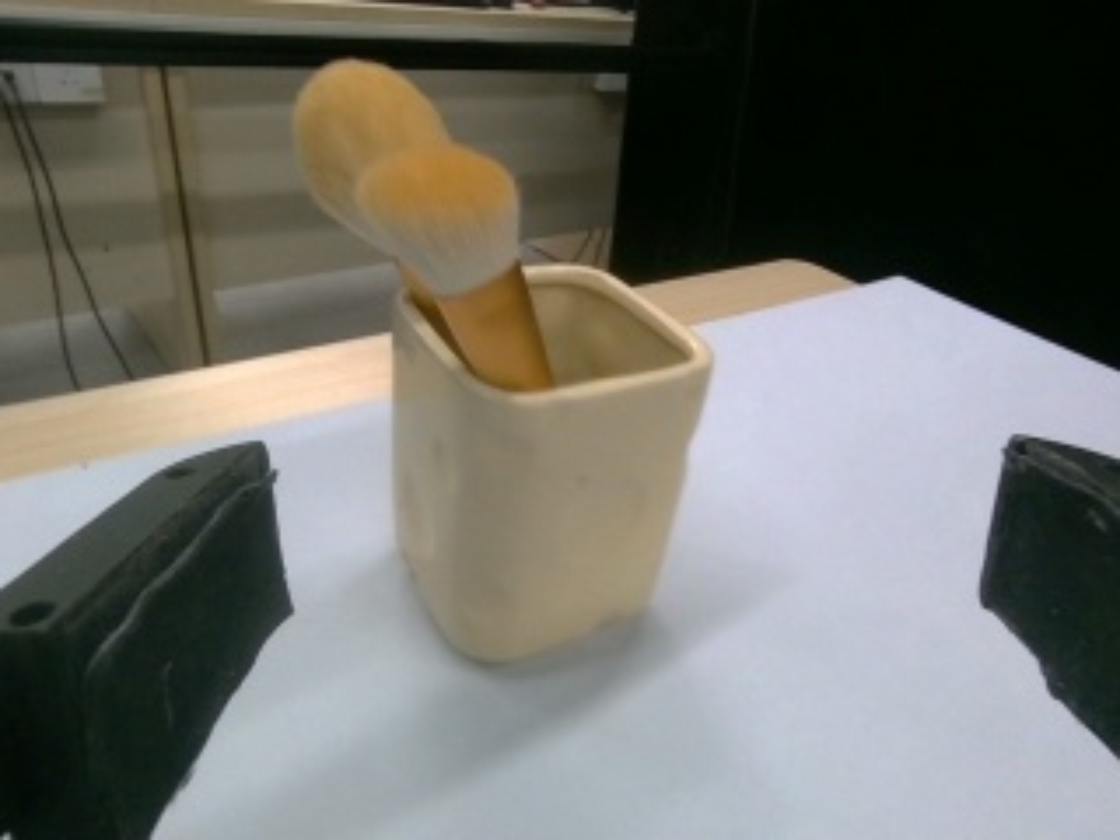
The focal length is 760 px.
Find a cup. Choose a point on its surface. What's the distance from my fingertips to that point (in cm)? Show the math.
Where the fingertips would meet: at (622, 470), depth ≈ 11.4 cm
Cup: at (537, 470), depth ≈ 20.6 cm
Ahead = object depth − fingertip depth = 20.6 − 11.4 = 9.2 cm
Right of the fingertips ≈ -1.5 cm
Down from the fingertips ≈ 0.6 cm
Total distance = √(ahead² + right² + down²) = √(9.2² + (-1.5)² + 0.6²) = 9.3 cm
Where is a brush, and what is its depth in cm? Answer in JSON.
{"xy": [435, 197], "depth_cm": 15.8}
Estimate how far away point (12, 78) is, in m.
1.052
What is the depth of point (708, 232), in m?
1.527
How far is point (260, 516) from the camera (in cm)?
8.6
